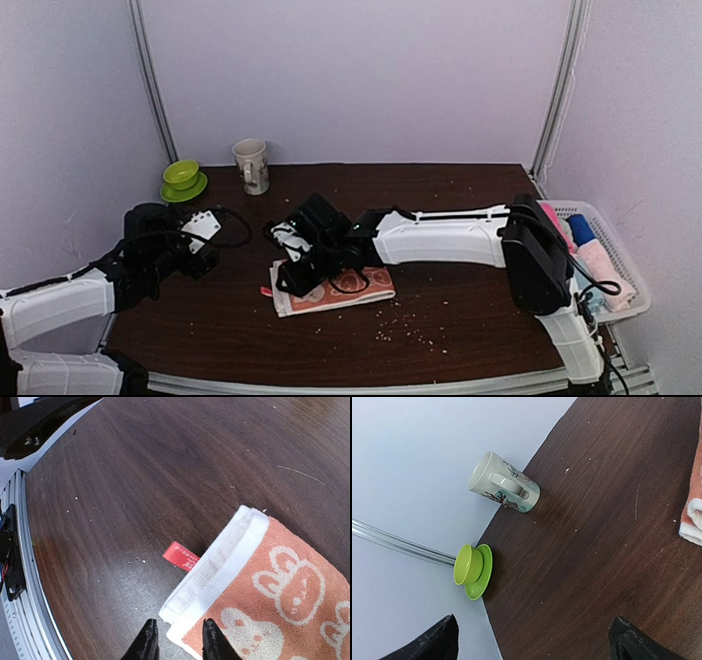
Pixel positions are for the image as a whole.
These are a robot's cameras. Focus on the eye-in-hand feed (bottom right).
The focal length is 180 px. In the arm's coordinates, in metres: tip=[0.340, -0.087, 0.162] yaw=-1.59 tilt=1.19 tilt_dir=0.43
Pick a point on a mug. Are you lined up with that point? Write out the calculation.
Mug: at (505, 485)
Where the gripper would land if lowered straight down: (626, 626)
Error right in the picture ≈ -0.103 m
Error up in the picture ≈ 0.220 m
Picture right, in the arm's axes = (cos(yaw), sin(yaw)) = (cos(-1.59), sin(-1.59)) = (-0.019, -1.000)
Picture up, in the arm's axes = (-sin(yaw), cos(yaw)) = (1.000, -0.019)
Move = error right × picture right + error up × picture up = -0.103 × (-0.019, -1.000) + 0.220 × (1.000, -0.019) = (0.222, 0.099) m
New position = tip + move = (0.340, -0.087) + (0.222, 0.099) = (0.562, 0.012) m
Length of the move = √(0.222² + 0.099²) = 0.243 m
Lined up (within 0.02 m)? 0.243 ≥ 0.02, so no
